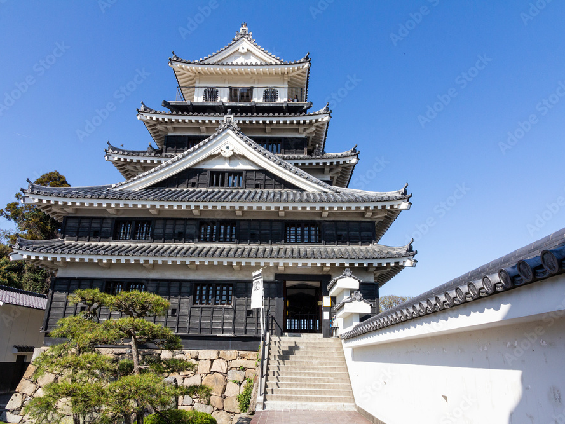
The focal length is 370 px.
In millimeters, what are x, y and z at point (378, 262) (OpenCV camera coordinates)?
(3422, 1789, 13139)

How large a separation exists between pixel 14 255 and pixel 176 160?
7.08 meters

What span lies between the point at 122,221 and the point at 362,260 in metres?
9.98

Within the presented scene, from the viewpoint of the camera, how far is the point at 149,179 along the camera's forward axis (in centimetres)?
1620

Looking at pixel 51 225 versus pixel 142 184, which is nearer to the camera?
pixel 142 184

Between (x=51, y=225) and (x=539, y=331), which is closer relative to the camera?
(x=539, y=331)

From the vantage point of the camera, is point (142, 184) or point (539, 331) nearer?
point (539, 331)

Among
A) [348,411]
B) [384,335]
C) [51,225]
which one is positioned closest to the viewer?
[384,335]

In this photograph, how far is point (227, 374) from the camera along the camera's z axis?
12.7 metres

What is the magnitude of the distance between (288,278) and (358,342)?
16.0 ft

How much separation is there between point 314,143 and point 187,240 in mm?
10051

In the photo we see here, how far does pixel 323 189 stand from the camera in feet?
51.7

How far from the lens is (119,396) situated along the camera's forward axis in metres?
7.58

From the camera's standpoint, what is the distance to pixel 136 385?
24.8 ft

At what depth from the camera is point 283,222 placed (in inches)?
599

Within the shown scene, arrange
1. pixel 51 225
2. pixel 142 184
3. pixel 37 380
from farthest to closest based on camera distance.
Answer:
1. pixel 51 225
2. pixel 142 184
3. pixel 37 380

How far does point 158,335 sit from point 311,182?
935 cm

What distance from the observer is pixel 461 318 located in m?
4.53

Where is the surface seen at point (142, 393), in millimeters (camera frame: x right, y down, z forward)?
(-2865, 3710, 7518)

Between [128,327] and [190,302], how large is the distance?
544 cm

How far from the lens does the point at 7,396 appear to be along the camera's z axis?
15687 mm

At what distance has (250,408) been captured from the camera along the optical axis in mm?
10199

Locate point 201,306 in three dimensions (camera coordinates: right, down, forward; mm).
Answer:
(-3053, 3527, 13779)
